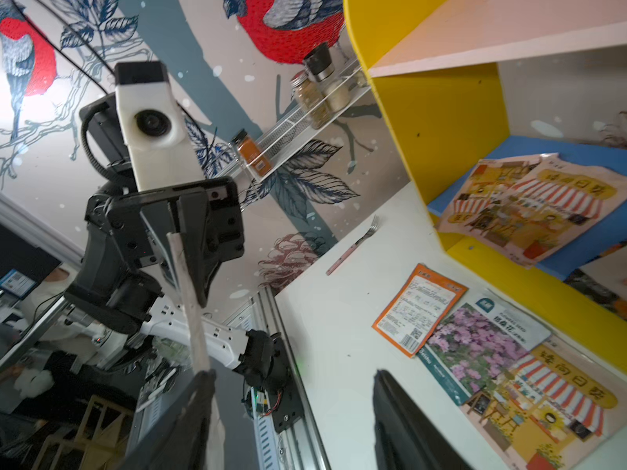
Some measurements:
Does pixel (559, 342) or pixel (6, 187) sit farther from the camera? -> pixel (6, 187)
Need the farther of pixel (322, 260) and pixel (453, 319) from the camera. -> pixel (322, 260)
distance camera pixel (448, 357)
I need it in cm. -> ~47.3 centimetres
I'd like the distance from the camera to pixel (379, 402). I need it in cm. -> ~8.4 centimetres
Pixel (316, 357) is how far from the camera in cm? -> ~61.6 centimetres
